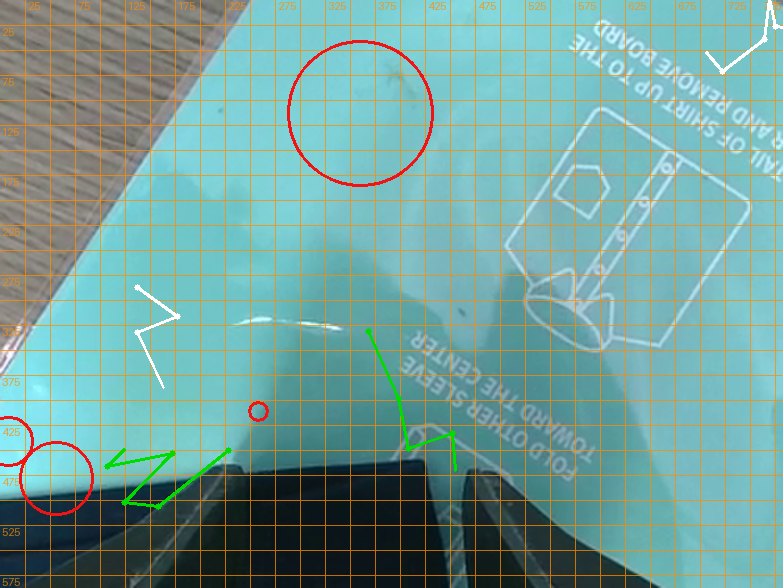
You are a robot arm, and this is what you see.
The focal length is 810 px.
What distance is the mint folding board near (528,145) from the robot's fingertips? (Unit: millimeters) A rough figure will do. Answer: 73
